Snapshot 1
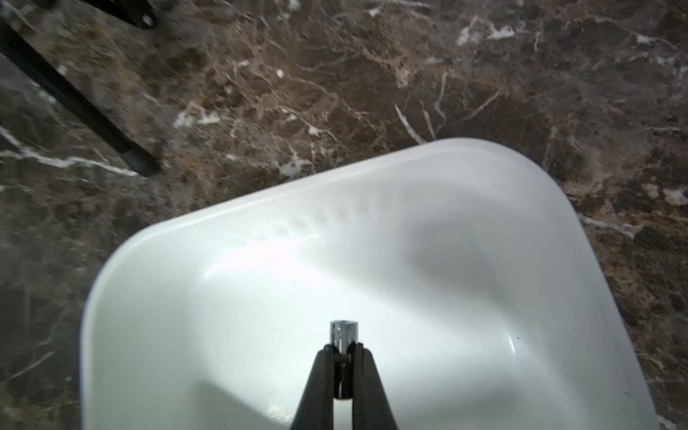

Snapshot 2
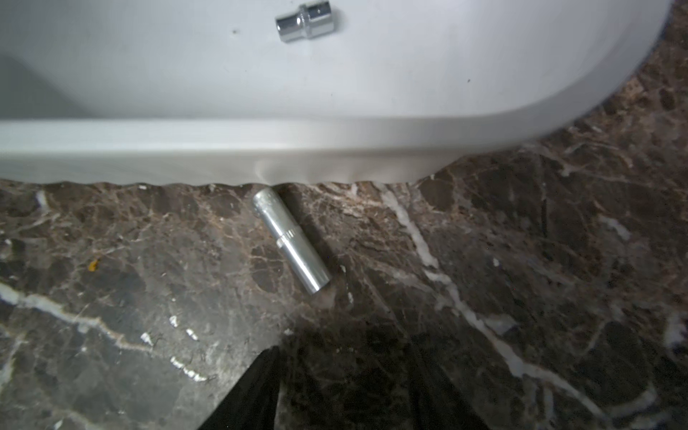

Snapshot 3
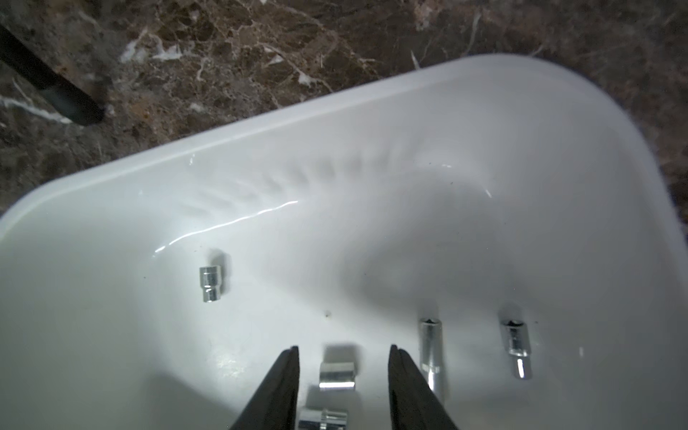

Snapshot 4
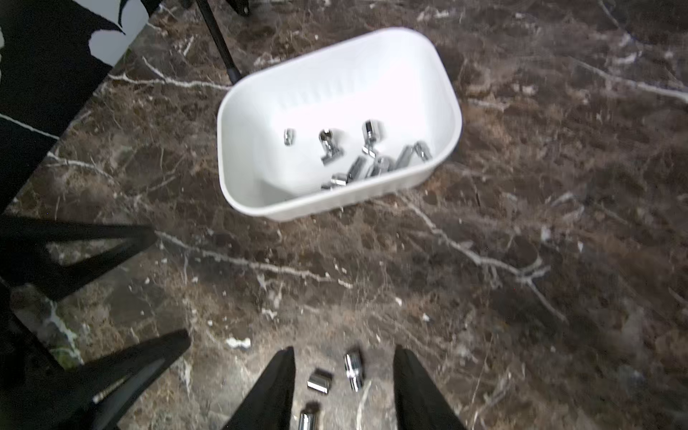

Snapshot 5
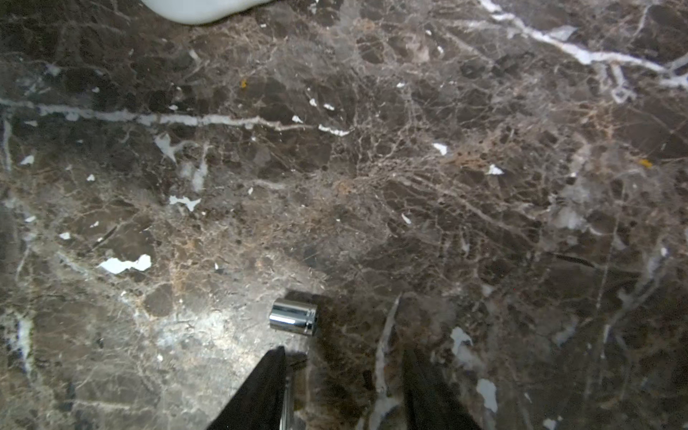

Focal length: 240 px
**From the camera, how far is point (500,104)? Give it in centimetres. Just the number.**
12.9

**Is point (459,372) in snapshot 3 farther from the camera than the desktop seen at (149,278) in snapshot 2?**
Yes.

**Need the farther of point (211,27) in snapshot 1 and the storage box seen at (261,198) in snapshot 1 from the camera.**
point (211,27) in snapshot 1

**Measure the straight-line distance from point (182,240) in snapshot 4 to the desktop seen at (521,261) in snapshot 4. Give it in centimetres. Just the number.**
39.4

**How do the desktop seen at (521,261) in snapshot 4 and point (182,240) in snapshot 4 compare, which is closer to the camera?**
desktop seen at (521,261) in snapshot 4

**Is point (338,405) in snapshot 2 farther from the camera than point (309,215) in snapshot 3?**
No.

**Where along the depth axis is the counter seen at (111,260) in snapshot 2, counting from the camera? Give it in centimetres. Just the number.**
10.7

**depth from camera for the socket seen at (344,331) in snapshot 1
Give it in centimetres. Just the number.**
9.8

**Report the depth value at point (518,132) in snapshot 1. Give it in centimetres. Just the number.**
17.8

